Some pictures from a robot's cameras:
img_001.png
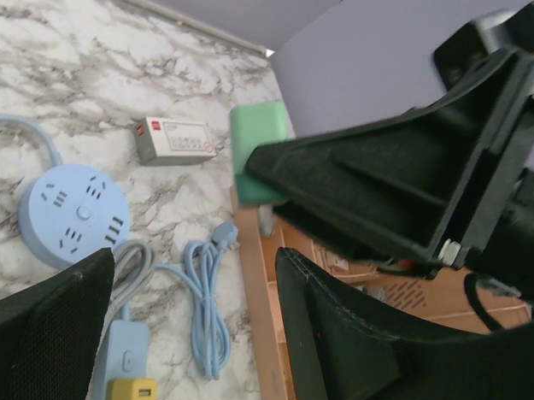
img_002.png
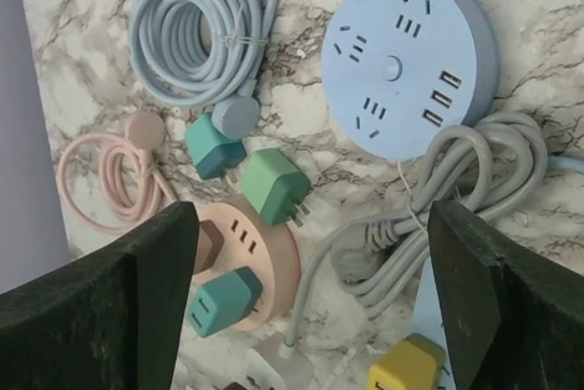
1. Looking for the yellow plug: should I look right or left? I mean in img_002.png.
right
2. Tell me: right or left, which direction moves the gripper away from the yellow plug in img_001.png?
right
